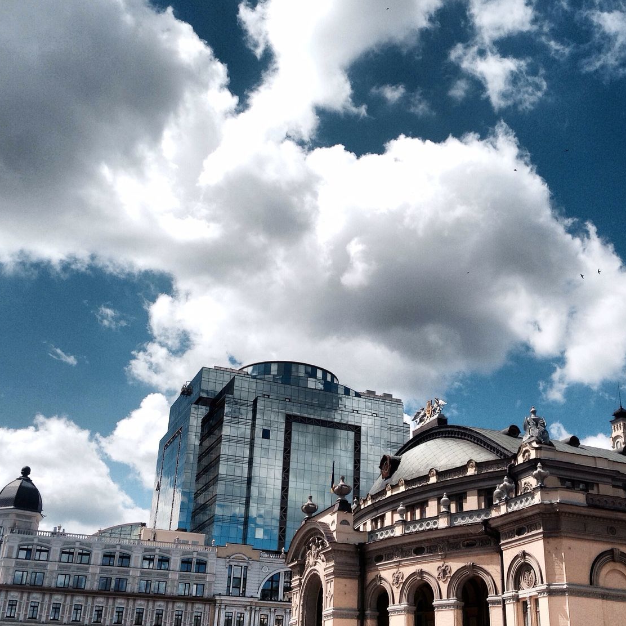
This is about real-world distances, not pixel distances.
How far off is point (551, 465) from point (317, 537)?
16.1m

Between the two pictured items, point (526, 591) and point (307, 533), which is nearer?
point (526, 591)

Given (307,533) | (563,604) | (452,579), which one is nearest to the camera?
(563,604)

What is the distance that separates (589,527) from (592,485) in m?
8.99

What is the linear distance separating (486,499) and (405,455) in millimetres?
11298

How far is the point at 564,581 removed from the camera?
118 ft

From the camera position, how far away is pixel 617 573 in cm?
3788

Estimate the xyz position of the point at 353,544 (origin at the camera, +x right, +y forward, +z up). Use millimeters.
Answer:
(2592, 48644, -14725)

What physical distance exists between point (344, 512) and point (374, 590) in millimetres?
5409

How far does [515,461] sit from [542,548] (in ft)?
31.5

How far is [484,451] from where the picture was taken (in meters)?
51.0

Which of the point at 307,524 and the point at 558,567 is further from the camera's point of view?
the point at 307,524

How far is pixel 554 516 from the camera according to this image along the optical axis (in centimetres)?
3752

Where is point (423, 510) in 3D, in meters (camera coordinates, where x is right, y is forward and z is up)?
(7.11, 49.32, -12.73)

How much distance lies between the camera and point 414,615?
4444 centimetres

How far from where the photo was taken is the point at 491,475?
46.6 metres

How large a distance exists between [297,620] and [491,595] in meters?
17.4

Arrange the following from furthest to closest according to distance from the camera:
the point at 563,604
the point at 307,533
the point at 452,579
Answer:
the point at 307,533 → the point at 452,579 → the point at 563,604

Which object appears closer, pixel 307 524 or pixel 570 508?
pixel 570 508

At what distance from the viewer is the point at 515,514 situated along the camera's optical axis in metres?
38.9

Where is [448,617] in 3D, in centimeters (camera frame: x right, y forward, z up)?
(738, 4173, -1661)

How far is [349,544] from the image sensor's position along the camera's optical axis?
48612 mm

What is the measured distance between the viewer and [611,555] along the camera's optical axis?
37.8 m
